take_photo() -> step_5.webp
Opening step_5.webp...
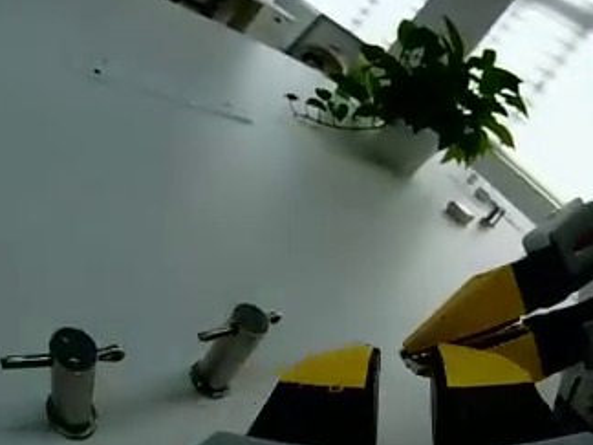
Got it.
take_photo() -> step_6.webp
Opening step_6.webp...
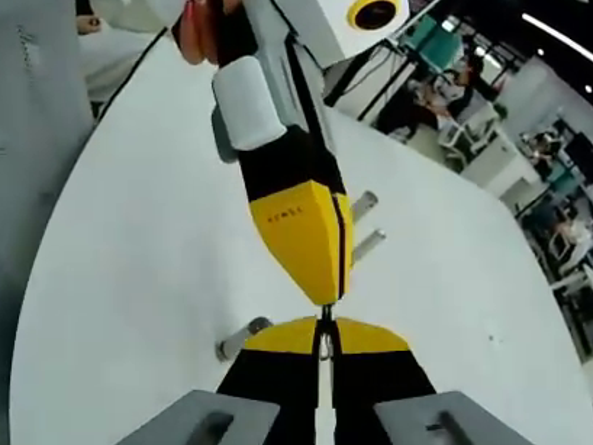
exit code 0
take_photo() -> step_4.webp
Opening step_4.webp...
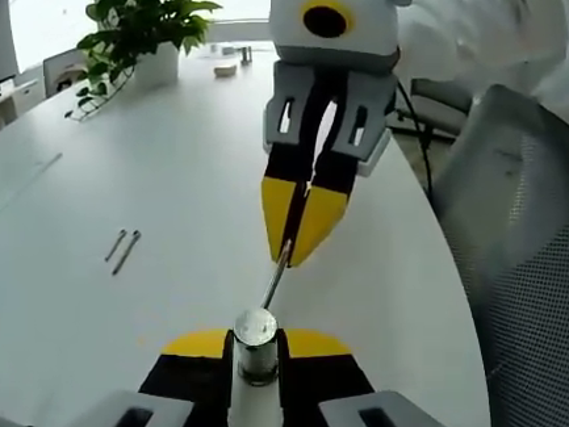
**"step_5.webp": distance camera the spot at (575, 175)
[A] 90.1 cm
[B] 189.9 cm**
B

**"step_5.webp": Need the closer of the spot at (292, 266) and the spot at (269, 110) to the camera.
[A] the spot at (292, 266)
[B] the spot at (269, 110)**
A

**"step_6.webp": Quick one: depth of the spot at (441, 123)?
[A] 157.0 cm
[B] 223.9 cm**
B

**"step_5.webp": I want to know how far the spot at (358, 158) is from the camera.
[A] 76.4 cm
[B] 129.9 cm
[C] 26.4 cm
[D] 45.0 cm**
A

